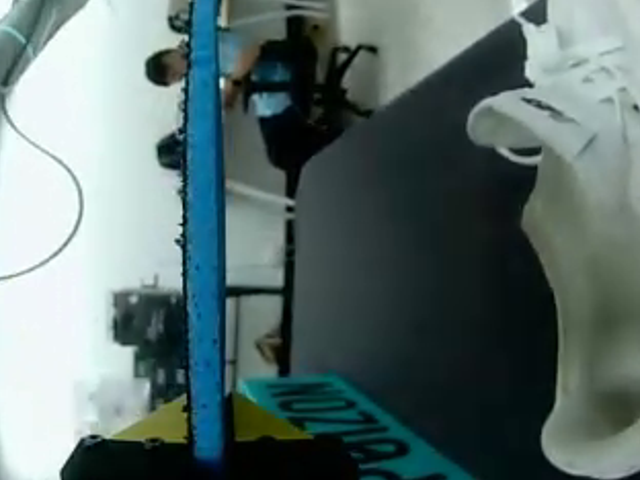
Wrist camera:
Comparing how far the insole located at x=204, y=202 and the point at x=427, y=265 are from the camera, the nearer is the insole located at x=204, y=202.
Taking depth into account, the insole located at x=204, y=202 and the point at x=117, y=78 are 11 ft apart.
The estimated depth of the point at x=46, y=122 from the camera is 9 ft.
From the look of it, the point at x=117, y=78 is 10 ft from the camera.
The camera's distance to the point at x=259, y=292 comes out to 10 ft.
